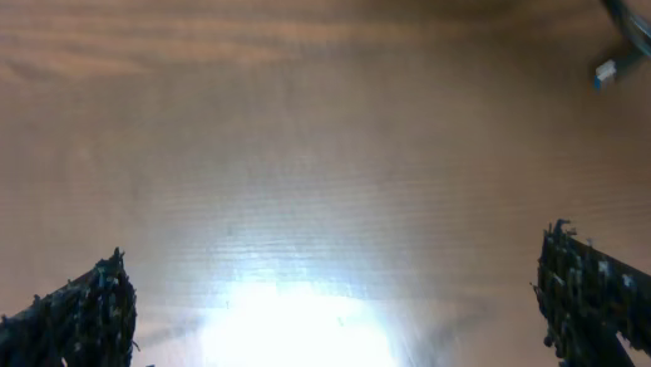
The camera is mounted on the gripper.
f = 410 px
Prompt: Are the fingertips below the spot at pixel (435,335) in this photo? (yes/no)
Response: No

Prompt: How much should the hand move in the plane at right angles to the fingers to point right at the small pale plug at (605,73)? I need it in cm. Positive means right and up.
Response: [18.0, 0.2]

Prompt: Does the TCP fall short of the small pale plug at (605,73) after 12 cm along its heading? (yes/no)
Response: Yes

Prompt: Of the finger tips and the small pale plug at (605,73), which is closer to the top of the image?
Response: The small pale plug at (605,73)

